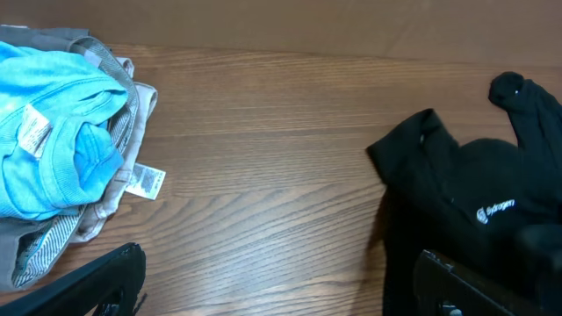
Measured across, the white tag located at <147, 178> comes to 4 centimetres.
